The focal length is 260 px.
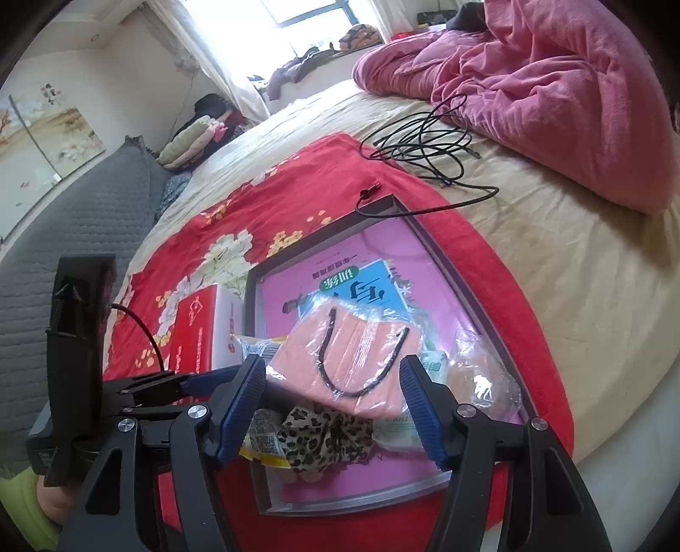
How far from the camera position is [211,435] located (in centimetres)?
6.8

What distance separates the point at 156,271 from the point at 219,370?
25.29 inches

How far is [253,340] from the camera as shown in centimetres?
21.2

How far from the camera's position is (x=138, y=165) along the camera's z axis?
1258 mm

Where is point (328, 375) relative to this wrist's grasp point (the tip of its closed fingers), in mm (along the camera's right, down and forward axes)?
(-5, 19, 38)

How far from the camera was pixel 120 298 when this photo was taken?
73.6 centimetres

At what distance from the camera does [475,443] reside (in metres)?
0.06

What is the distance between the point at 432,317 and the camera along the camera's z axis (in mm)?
229

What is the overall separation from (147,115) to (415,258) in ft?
9.44

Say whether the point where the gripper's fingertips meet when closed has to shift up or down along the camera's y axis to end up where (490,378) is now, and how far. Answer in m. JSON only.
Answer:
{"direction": "down", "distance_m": 0.020}

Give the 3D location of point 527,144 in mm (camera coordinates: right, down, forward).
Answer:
(269, -204, 249)

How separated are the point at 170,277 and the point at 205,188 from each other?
1.925 ft

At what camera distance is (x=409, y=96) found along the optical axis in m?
0.63

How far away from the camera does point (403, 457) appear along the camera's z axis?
16.9 cm

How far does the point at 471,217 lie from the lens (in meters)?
0.28

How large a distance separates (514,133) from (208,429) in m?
0.44

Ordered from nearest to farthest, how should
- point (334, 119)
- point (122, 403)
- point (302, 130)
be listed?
point (122, 403)
point (334, 119)
point (302, 130)

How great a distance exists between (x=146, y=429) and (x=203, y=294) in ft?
0.76

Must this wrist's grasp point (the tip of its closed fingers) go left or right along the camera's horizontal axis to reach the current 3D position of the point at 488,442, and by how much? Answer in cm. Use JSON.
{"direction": "right", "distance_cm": 4.4}

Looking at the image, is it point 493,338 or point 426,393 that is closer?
point 426,393

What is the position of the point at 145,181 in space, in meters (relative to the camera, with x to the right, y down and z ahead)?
(-1.233, -0.712, 1.271)

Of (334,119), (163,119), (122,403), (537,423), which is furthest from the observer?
(163,119)

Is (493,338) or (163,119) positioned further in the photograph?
(163,119)

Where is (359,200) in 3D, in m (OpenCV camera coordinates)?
(0.037, -0.137, 0.382)

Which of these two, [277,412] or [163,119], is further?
[163,119]

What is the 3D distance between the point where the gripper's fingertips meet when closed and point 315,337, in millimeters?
60

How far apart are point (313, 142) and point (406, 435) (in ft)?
2.33
